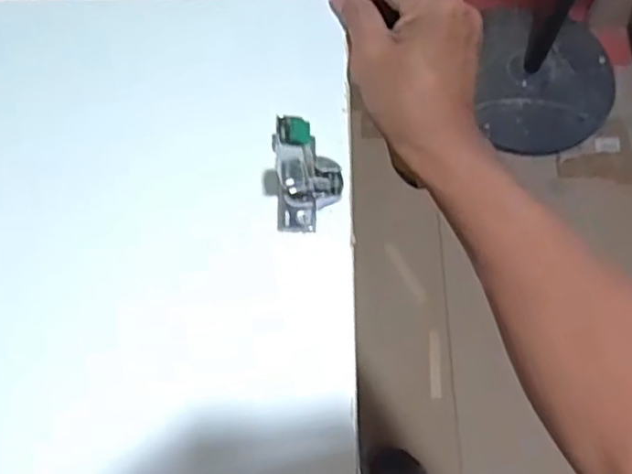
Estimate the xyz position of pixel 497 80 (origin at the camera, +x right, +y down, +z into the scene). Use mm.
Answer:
(396, -343, 1386)

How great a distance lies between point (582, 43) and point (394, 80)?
1.208 metres

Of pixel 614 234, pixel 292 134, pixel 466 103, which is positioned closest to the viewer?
pixel 292 134

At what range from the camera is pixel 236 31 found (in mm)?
483

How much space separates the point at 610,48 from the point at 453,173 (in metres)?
1.280

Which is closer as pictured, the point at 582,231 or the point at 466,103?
the point at 466,103

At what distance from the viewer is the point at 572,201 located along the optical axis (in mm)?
1336

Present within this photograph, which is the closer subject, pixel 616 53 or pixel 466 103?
pixel 466 103

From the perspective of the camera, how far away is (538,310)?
317 millimetres

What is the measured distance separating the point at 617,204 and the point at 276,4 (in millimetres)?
1071

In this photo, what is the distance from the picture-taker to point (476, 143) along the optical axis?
35.7 cm

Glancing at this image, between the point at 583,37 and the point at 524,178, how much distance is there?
360 millimetres

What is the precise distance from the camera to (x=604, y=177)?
1.320m

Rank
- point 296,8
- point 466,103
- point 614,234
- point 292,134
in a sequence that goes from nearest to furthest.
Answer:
point 292,134 < point 466,103 < point 296,8 < point 614,234

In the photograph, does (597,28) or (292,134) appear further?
(597,28)

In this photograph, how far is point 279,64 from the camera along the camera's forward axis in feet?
1.615

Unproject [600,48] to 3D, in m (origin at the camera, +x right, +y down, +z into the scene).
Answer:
(0.628, -0.415, 1.403)

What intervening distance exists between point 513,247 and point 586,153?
113.4 cm

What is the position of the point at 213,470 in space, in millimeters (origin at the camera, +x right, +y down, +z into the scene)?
(-53, 122, 328)

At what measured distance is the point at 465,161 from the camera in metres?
0.352

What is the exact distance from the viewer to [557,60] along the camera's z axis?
1.395 meters

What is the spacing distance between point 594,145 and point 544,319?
116.0 centimetres

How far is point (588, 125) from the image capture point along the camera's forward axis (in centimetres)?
135.0
